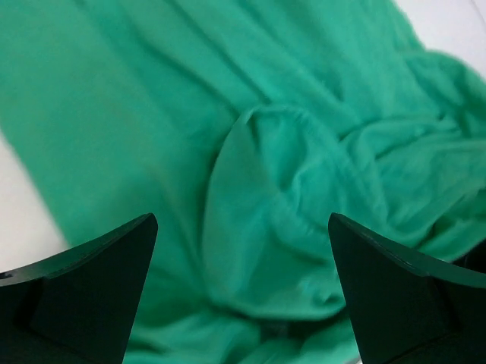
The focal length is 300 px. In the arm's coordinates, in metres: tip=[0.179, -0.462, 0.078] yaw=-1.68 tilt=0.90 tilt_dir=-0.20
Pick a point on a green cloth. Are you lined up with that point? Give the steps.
Green cloth: pixel (241, 120)
Going straight down, the gripper lands at: (237, 216)
Gap right in the picture: about 0.001 m
Gap up in the picture: about 0.052 m
Picture right, in the arm's axes = (cos(yaw), sin(yaw)) = (cos(-1.68), sin(-1.68)) = (-0.109, -0.994)
Picture up, in the arm's axes = (-sin(yaw), cos(yaw)) = (0.994, -0.109)
Move = gap right * picture right + gap up * picture up = 0.001 * (-0.109, -0.994) + 0.052 * (0.994, -0.109) = (0.052, -0.007) m
Target = tip + move = (0.179, -0.462) + (0.052, -0.007) = (0.231, -0.469) m
Length of the move = sqrt(0.052^2 + (-0.007)^2) = 0.052 m
Lined up (within 0.02 m)? 0.052 >= 0.02, so no
